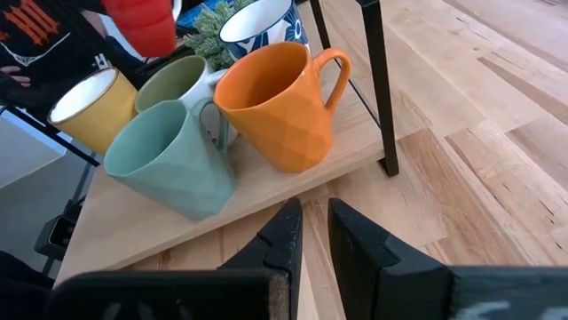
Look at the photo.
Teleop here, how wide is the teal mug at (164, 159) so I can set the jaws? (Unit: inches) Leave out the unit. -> 4.5
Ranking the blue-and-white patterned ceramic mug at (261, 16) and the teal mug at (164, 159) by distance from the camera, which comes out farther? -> blue-and-white patterned ceramic mug
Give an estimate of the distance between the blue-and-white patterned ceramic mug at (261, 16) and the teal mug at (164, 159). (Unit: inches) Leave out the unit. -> 7.4
